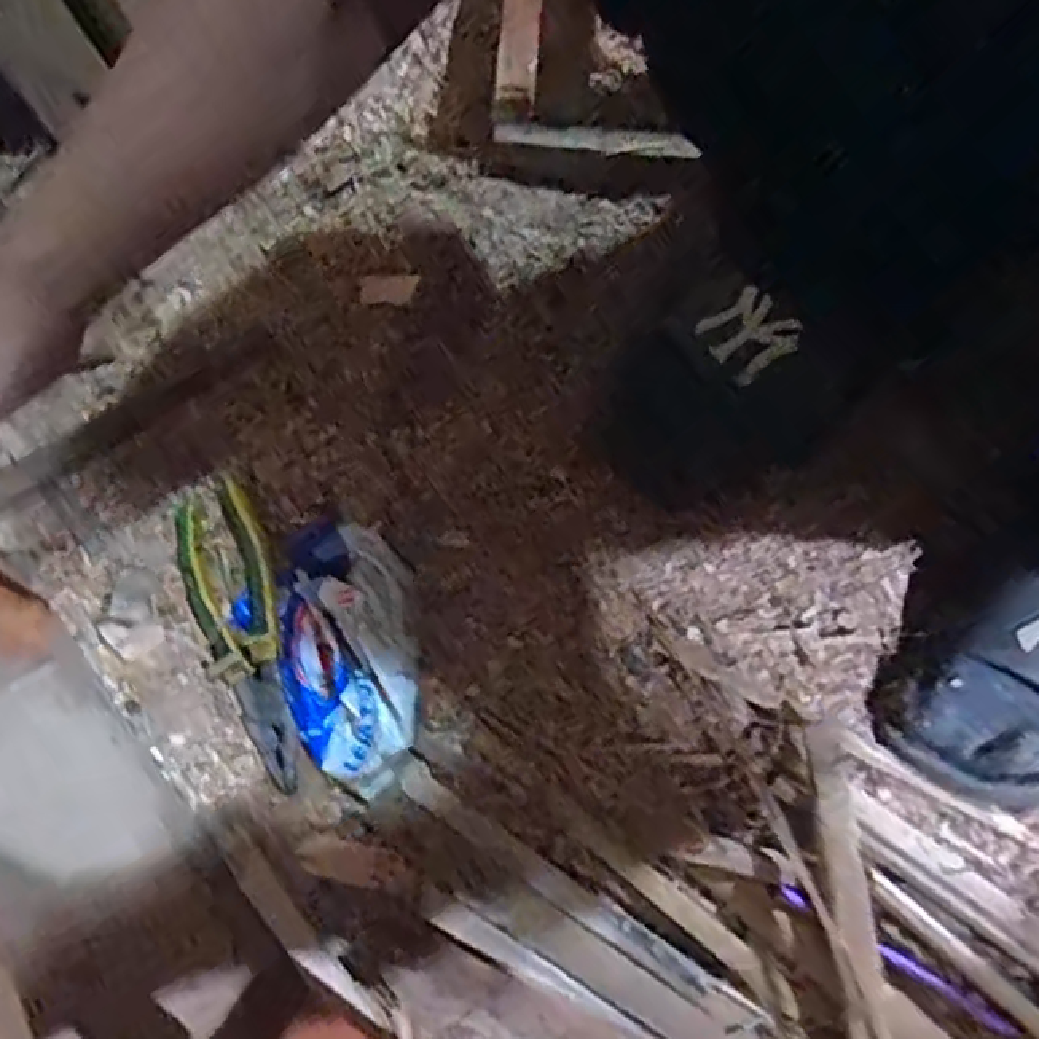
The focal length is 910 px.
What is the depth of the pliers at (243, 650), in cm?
50.9
